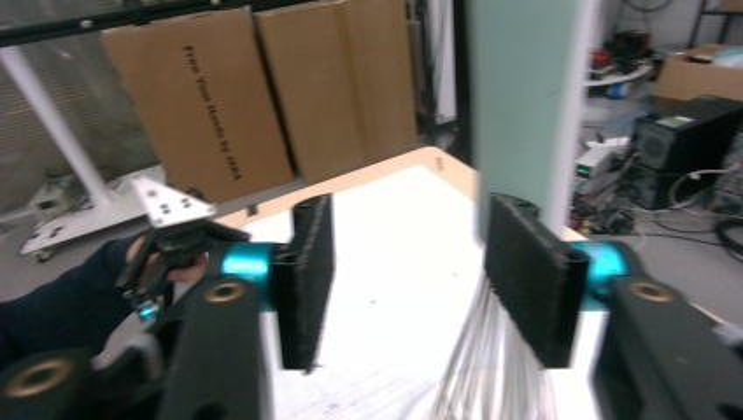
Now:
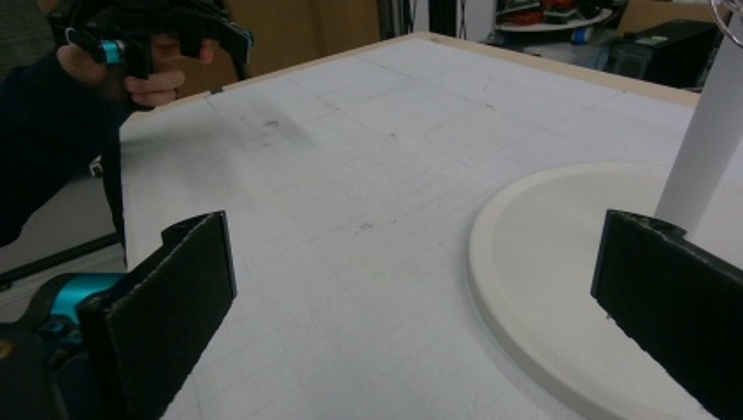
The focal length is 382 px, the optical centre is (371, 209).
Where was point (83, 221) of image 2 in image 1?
hidden
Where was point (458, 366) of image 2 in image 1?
out of view
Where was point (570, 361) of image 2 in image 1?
out of view
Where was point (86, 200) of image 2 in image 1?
hidden
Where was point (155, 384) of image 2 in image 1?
on the gripper
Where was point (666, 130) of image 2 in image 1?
[582, 330]
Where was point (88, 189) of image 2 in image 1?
hidden
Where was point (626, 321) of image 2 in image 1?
on the gripper
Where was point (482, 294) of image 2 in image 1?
out of view
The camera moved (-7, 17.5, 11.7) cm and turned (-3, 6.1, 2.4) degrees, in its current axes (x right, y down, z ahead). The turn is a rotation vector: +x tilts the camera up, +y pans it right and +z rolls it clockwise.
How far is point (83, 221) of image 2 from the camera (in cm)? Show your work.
Same point in image 1: hidden, so can't triangulate
Depth by eye ≈ 150.9 cm
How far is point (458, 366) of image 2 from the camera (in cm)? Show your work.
Same point in image 1: out of view, so can't triangulate
Depth by eye ≈ 18.7 cm
